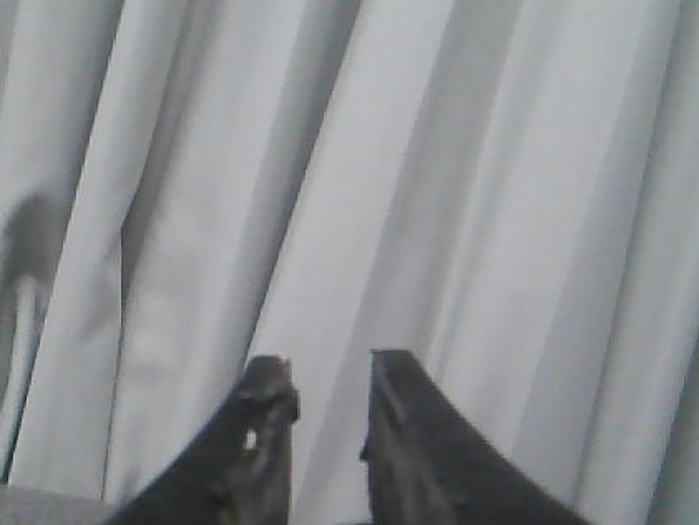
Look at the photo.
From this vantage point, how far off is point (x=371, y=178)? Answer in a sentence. From where the picture was taken, point (x=371, y=178) is about 67.6 centimeters away.
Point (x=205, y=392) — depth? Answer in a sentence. Measured from the camera, point (x=205, y=392) is 69.4 centimeters away.
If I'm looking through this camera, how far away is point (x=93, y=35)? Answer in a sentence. From the viewpoint of this photo, point (x=93, y=35) is 65.7 centimeters away.
